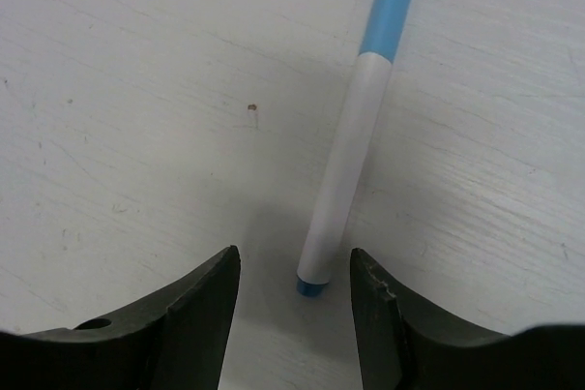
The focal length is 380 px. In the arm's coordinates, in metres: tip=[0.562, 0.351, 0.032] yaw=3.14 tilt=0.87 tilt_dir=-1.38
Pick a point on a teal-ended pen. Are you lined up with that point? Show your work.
Teal-ended pen: at (392, 1)
Where the gripper would land if lowered straight down: (296, 256)
Error right in the image ≈ 0.037 m
Error up in the image ≈ 0.092 m
Image right, in the arm's axes = (cos(yaw), sin(yaw)) = (cos(3.14), sin(3.14)) = (-1.000, 0.002)
Image up, in the arm's axes = (-sin(yaw), cos(yaw)) = (-0.002, -1.000)
Move = error right × image right + error up × image up = 0.037 × (-1.000, 0.002) + 0.092 × (-0.002, -1.000) = (-0.037, -0.092) m
Target = tip + move = (0.562, 0.351) + (-0.037, -0.092) = (0.525, 0.259) m
Length of the move = √((-0.037)² + (-0.092)²) = 0.099 m
Lined up (within 0.02 m)? 0.099 ≥ 0.02, so no
